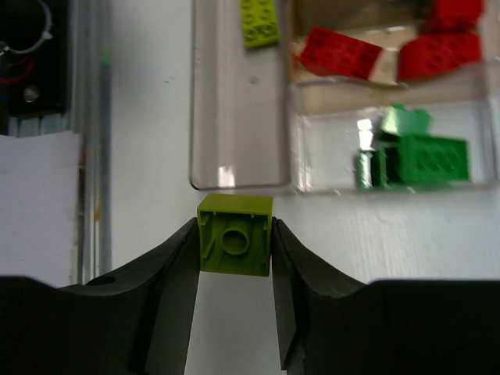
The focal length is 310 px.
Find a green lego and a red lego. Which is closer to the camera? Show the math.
Green lego: at (235, 223), depth ~ 13.3 cm
Red lego: at (431, 55), depth ~ 23.5 cm
Depths: 13.3 < 23.5
Closer to the camera: green lego
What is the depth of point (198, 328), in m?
0.273
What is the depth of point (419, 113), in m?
0.219
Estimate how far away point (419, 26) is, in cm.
26.1
